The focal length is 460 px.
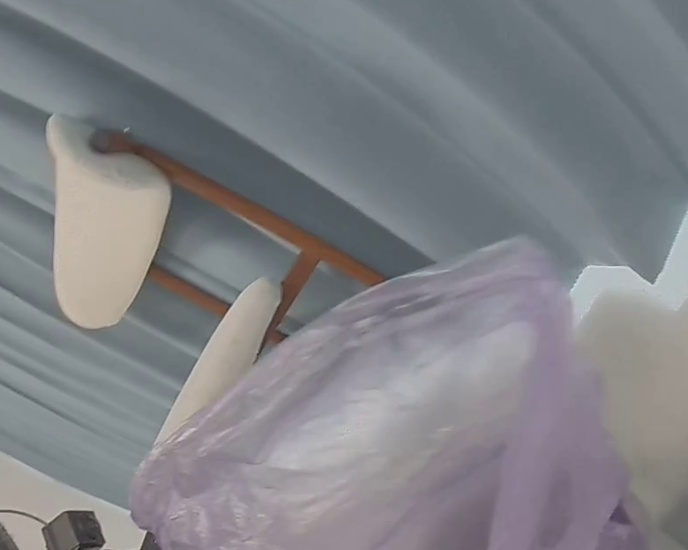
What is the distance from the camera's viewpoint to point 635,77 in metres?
0.424

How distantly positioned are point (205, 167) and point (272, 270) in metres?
0.243

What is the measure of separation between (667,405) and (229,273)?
73.0cm

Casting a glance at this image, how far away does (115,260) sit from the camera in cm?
77.7

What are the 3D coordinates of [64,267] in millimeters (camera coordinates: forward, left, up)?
(791, 517, 31)

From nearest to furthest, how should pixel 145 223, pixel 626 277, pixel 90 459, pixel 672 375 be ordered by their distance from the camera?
1. pixel 672 375
2. pixel 626 277
3. pixel 145 223
4. pixel 90 459

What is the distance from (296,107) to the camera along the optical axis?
0.548 metres

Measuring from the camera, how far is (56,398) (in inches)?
56.20

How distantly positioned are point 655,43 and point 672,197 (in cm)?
24.2

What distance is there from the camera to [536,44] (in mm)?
454

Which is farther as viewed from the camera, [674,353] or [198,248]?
[198,248]

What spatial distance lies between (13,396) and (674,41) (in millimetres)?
2155

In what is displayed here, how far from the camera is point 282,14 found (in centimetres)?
50.5

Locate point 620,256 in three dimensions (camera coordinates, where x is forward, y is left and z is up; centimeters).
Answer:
(54.3, -35.8, 3.5)

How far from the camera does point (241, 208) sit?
626 millimetres

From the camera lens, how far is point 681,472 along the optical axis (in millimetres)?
378

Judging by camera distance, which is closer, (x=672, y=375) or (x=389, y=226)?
(x=672, y=375)

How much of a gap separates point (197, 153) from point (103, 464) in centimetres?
192.1

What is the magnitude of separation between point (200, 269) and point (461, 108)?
570mm

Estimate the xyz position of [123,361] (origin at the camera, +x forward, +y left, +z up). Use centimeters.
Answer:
(107.0, 55.3, -19.8)

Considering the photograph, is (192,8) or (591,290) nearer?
(192,8)

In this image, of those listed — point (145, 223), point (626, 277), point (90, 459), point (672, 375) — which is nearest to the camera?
point (672, 375)

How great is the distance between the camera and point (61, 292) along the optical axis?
2.653 ft
